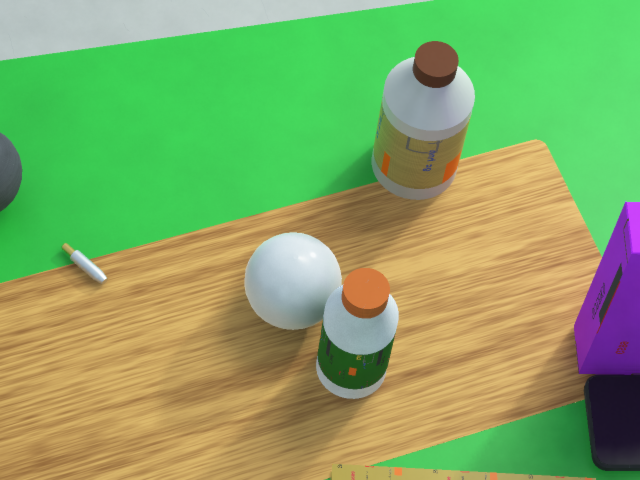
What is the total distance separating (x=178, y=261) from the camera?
127.2cm

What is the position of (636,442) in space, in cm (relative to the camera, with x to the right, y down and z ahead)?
(21.4, 13.7, 121.7)

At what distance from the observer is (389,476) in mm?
1185

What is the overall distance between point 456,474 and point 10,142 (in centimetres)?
38.5

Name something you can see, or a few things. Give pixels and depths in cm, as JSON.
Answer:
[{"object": "ball", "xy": [291, 280], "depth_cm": 119.9}]

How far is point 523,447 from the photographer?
1219mm

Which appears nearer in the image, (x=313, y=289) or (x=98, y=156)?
(x=313, y=289)

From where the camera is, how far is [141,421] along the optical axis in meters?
1.208

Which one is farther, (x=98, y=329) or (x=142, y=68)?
(x=142, y=68)

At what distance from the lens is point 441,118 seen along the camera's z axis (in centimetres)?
123.2

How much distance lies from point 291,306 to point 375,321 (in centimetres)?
7.5

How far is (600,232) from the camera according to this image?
131.0cm

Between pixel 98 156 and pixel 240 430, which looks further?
pixel 98 156

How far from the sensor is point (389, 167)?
50.83 inches

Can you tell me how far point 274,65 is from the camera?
1365 millimetres

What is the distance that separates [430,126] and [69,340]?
0.288 meters

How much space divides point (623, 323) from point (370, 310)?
6.88 inches

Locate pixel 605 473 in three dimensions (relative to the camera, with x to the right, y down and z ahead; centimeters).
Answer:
(19.3, 15.8, 121.3)
